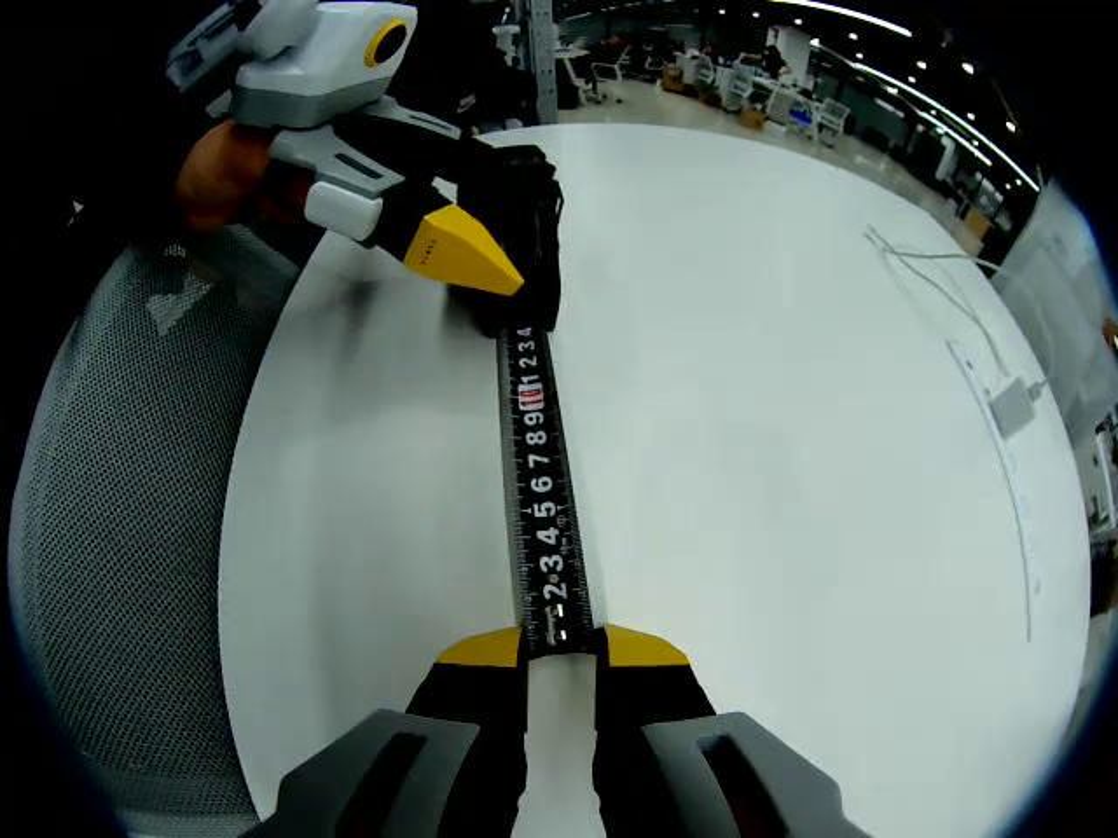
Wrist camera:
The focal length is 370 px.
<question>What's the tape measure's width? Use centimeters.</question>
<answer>2.3 cm, roughly.</answer>
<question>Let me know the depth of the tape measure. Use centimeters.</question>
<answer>Roughly 11.6 cm from the viewpoint.</answer>
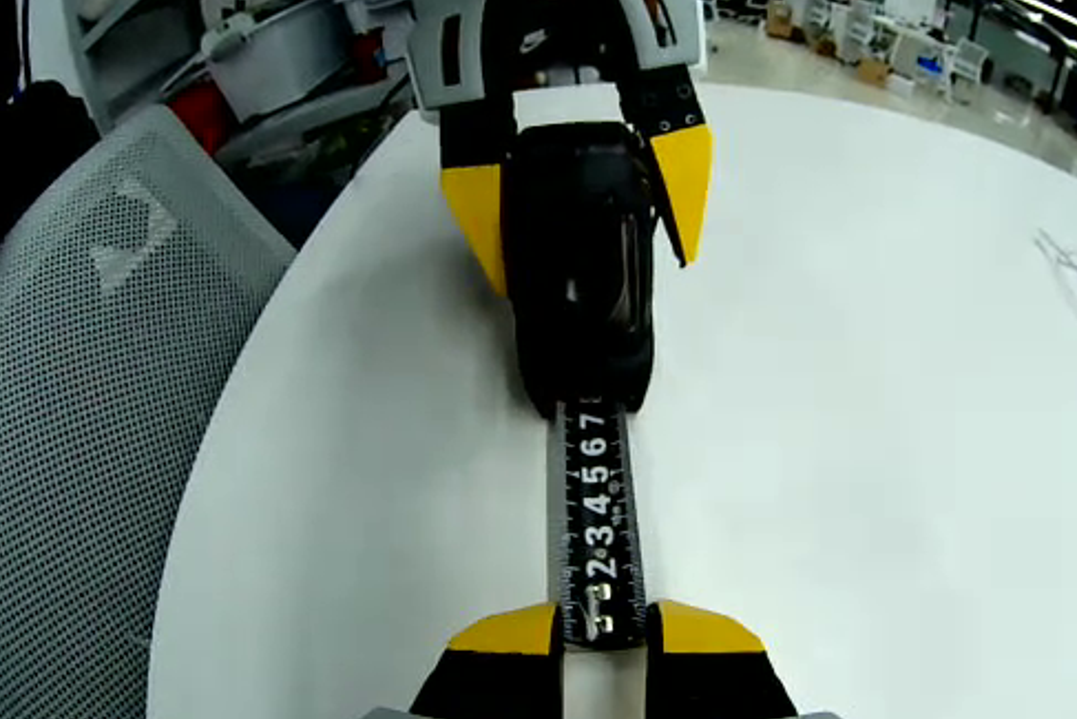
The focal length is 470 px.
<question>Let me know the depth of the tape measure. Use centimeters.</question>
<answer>Roughly 12.8 cm from the viewpoint.</answer>
